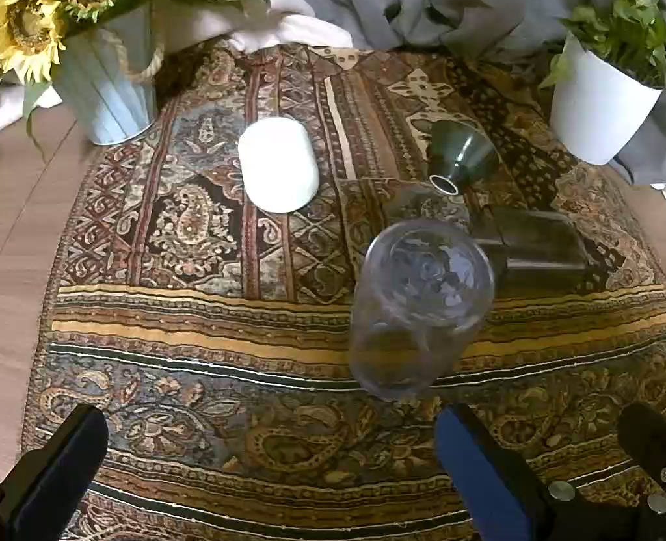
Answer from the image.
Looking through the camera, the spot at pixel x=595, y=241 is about 372 mm away.
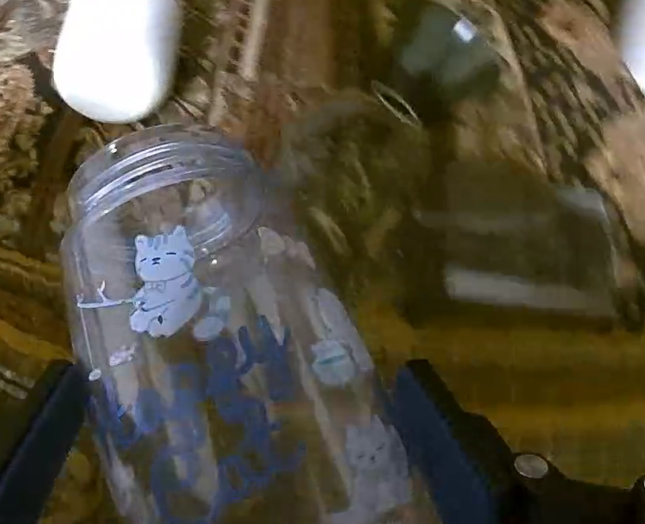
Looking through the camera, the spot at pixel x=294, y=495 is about 93 mm away.
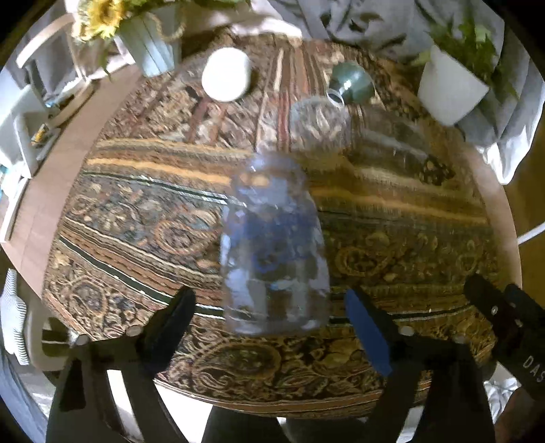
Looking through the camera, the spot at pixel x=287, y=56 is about 328 mm away.
